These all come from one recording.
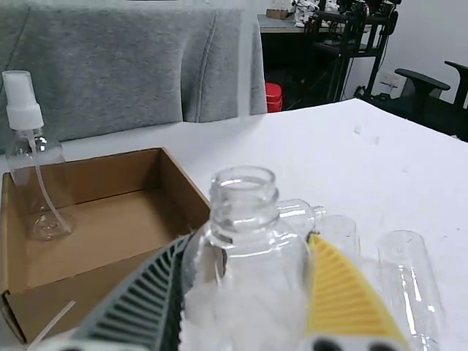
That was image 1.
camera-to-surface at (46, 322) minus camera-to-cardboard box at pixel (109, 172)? Roughly -5.1 inches.
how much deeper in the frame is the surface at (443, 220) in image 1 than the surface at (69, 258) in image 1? Approximately 3.1 inches.
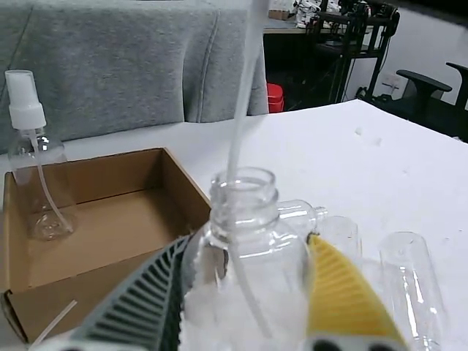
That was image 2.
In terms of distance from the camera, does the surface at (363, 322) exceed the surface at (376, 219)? No.
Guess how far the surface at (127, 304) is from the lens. 3.4 inches, roughly.
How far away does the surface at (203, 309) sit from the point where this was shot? Roughly 3.9 inches.
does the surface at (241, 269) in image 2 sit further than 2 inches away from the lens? Yes.
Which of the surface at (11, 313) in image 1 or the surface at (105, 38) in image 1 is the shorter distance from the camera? the surface at (11, 313) in image 1
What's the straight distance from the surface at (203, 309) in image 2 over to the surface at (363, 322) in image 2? Roughly 1.7 inches.
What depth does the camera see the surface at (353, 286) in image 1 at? 3.5 inches or so.
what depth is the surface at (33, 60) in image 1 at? 16.1 inches from the camera.
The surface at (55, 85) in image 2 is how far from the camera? About 17.3 inches.
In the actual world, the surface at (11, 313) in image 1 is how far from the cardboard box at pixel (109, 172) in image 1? I'd say 6.4 inches.
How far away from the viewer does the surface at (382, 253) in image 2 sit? Roughly 12.9 inches.
